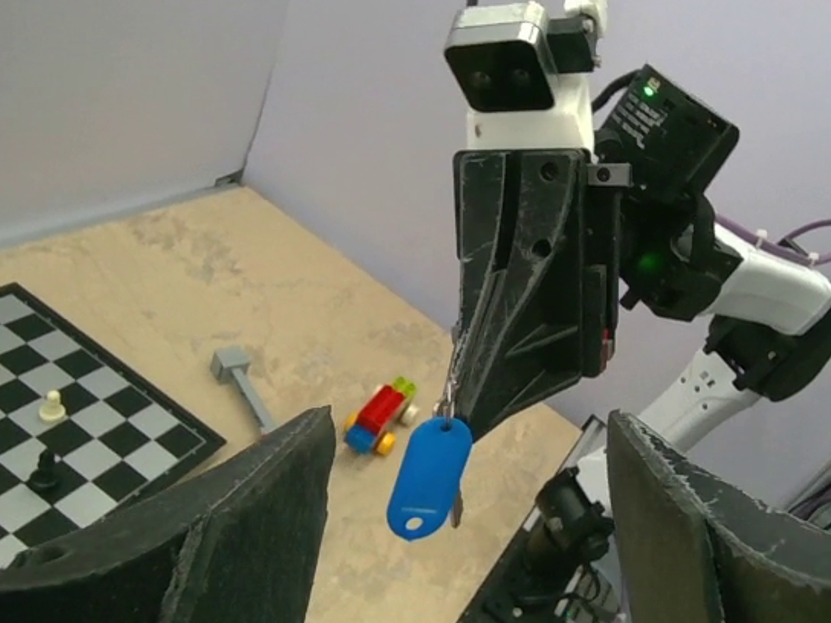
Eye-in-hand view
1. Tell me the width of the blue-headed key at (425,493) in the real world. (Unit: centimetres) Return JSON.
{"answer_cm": 2.1}
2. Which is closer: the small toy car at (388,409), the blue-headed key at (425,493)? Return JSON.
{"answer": "blue-headed key"}
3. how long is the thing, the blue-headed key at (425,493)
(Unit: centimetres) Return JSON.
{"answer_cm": 4.3}
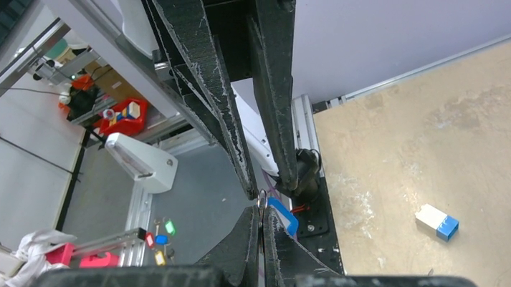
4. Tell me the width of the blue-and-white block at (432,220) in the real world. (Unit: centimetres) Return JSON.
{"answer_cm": 4.1}
